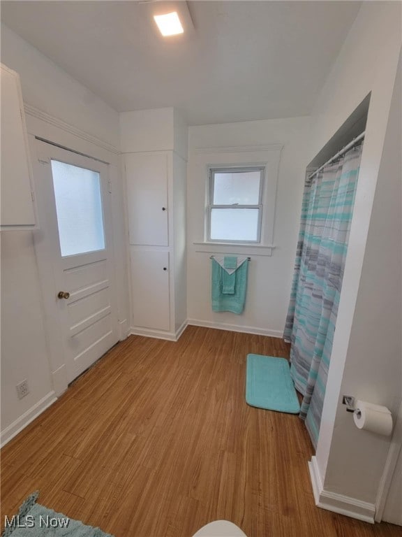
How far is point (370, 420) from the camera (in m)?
0.951
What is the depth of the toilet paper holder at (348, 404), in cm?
102.3
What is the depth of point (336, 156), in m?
1.265
